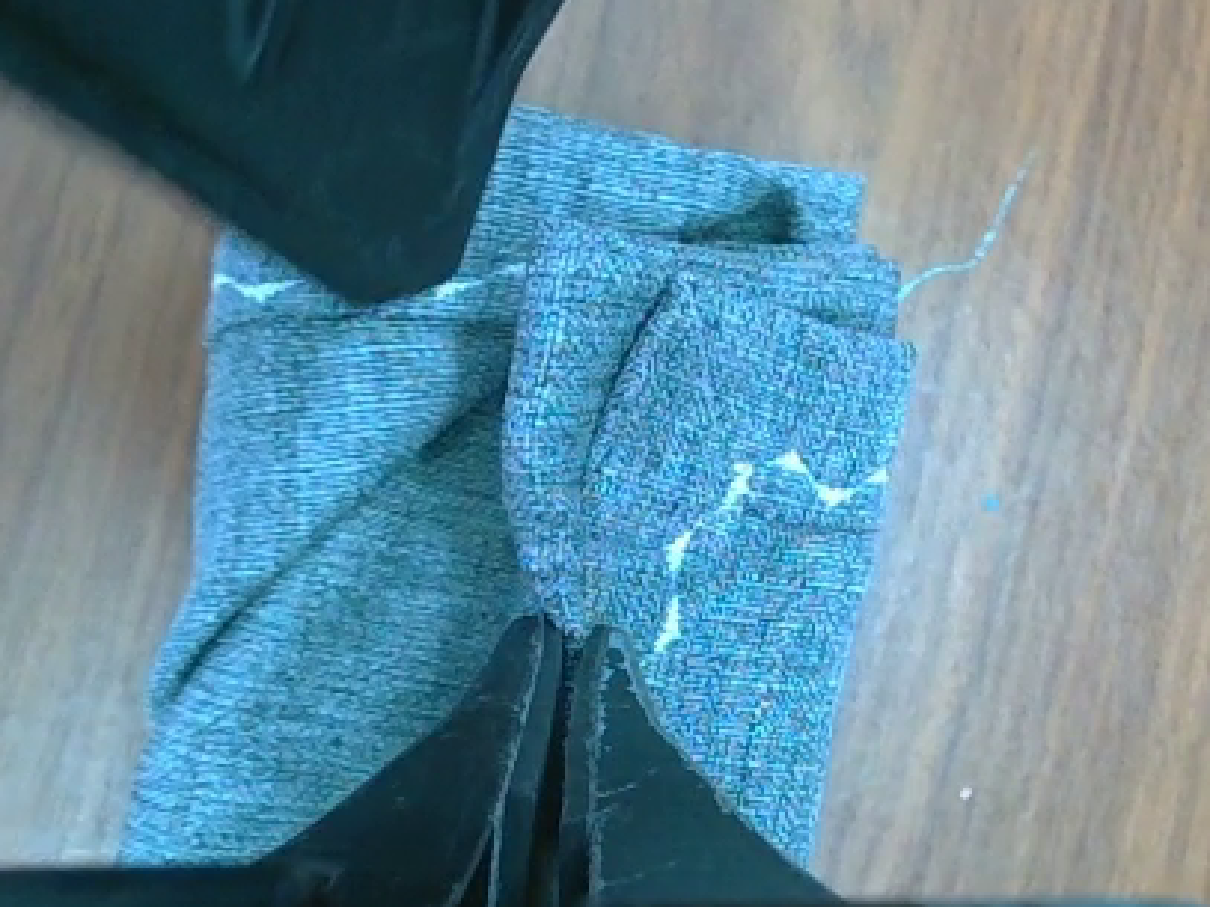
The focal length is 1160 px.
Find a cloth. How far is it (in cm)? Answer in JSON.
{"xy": [628, 423], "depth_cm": 14.3}
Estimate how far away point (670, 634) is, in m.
0.15
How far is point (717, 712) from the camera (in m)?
0.16
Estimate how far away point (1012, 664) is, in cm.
18.8
